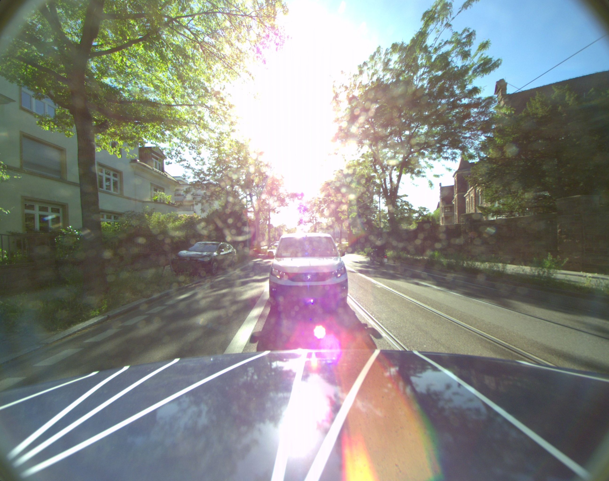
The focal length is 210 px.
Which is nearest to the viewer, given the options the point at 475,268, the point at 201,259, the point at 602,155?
the point at 475,268

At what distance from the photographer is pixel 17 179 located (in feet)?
33.7

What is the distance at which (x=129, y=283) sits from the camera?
5783mm

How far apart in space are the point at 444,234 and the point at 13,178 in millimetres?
24152

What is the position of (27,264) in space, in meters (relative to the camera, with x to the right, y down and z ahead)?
(-8.65, 0.66, 6.65)

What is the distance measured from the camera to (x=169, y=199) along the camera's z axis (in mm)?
20514

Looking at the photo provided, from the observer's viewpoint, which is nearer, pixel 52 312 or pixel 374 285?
pixel 52 312

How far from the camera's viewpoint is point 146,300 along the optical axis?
5.99 meters

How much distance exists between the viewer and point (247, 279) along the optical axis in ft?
32.1

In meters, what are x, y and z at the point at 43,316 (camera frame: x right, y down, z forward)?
(-5.26, 1.48, 4.28)

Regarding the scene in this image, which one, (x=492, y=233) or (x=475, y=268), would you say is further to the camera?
(x=492, y=233)

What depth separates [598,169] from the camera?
1088cm

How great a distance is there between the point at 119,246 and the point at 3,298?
4279 mm

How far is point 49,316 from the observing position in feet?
13.6

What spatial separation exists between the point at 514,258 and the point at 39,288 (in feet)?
61.6

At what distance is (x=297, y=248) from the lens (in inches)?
265

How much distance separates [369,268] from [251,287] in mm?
7399

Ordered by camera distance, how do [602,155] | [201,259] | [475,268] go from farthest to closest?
[602,155], [201,259], [475,268]

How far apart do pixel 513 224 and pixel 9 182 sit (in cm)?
2375

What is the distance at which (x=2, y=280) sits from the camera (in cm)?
600

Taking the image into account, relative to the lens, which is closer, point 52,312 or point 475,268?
point 52,312

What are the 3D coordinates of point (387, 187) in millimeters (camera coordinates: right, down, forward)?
(5752, -3885, 15100)

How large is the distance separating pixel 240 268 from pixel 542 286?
13432mm
